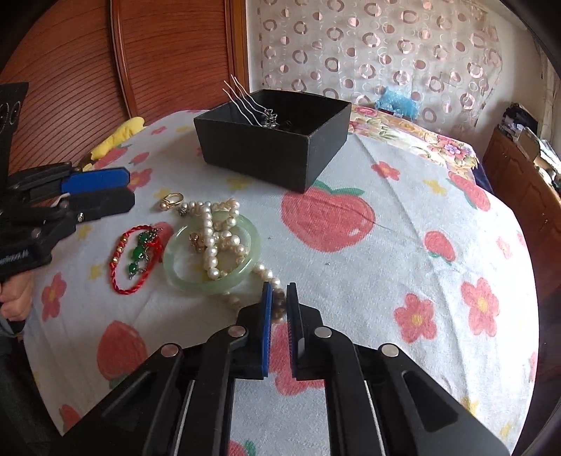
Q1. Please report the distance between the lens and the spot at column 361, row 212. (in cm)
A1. 17.5

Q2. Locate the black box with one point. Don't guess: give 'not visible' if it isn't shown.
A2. column 281, row 140

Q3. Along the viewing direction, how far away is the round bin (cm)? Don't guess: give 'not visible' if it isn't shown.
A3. not visible

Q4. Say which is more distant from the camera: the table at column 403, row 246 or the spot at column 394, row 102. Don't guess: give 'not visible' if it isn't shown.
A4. spot at column 394, row 102

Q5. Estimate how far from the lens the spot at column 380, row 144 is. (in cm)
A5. 25.7

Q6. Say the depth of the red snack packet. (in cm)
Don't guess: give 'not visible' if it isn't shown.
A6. not visible

